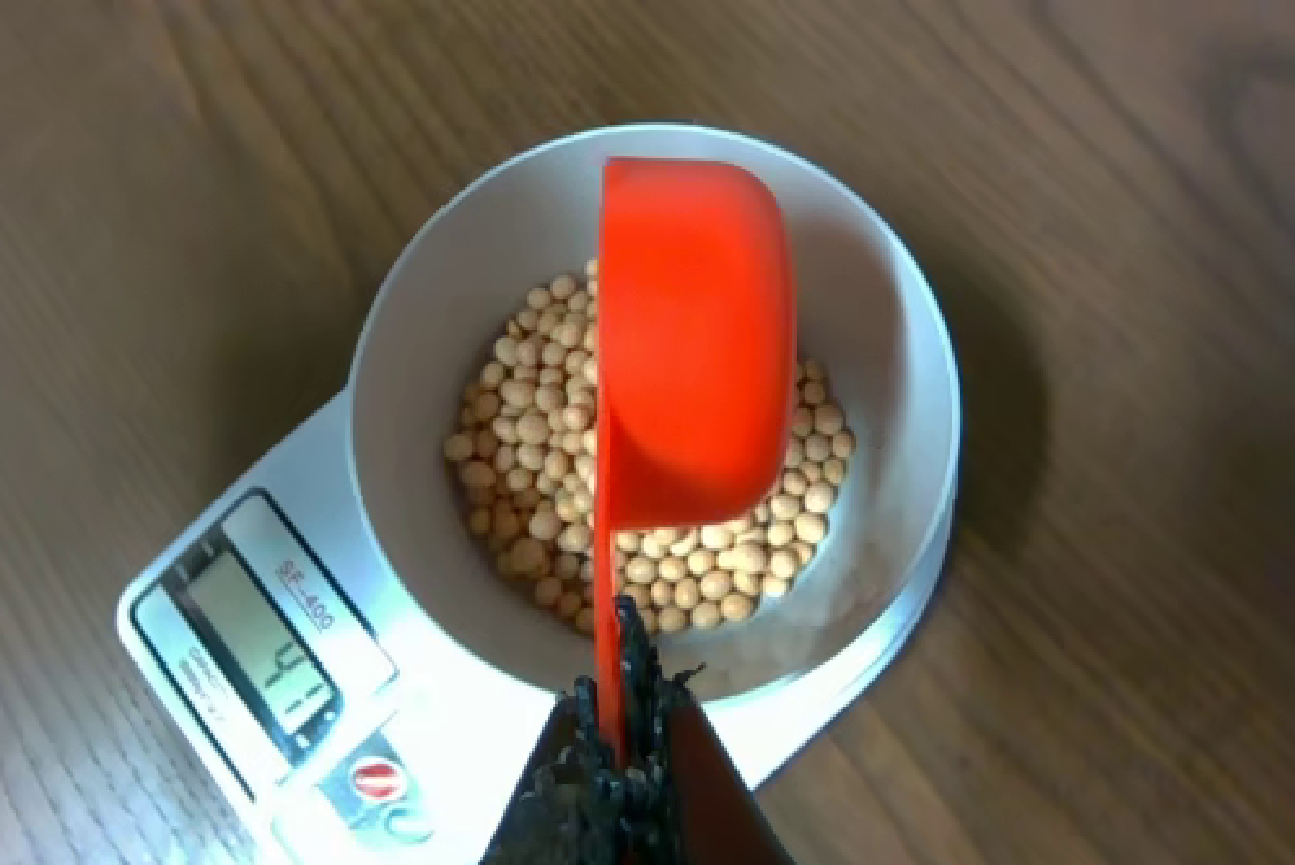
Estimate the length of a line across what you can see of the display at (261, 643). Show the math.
True size: about 5.1 cm
Edge pixels: (206, 567), (310, 712)
Size in the image = sqrt((310 - 206)^2 + (712 - 567)^2) = 178 px
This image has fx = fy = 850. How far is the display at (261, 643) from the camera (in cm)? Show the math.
Distance = focal length * true size / size in the image = 850 * 5.1 / 178 = 24.4 cm
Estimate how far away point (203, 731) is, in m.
0.229
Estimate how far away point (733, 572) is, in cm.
19.4
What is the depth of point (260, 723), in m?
0.227
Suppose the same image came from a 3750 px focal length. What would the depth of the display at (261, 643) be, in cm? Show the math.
Distance = focal length * true size / size in the image = 3750 * 5.1 / 178 = 107.4 cm
